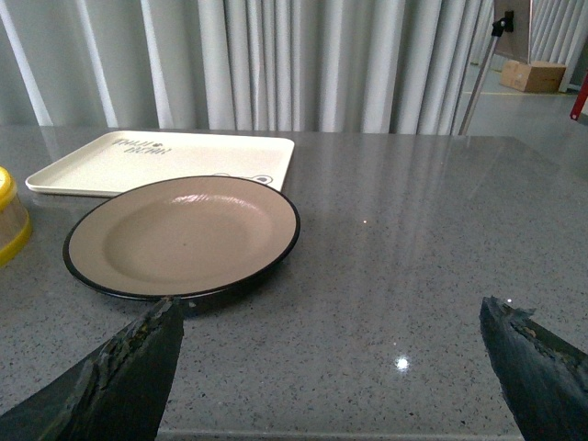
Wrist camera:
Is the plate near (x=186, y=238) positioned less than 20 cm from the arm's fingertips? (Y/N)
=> N.
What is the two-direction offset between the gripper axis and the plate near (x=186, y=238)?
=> 12.6 cm to the left / 14.3 cm down.
